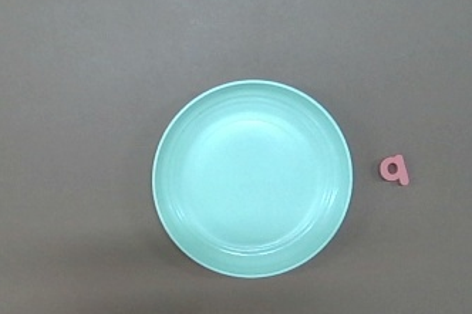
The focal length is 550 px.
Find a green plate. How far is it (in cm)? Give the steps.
Pixel: (250, 174)
Opposite edges: (181, 249), (323, 108)
Apparent span = √((323 − 181)² + (249 − 108)²) = 200 px
Physical span ≈ 19.6 cm
Distance = focal length × physical span ÷ apparent span = 550 × 19.6 ÷ 200 = 53.9 cm
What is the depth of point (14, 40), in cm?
56.2
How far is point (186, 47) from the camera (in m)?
0.55
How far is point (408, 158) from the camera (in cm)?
55.6
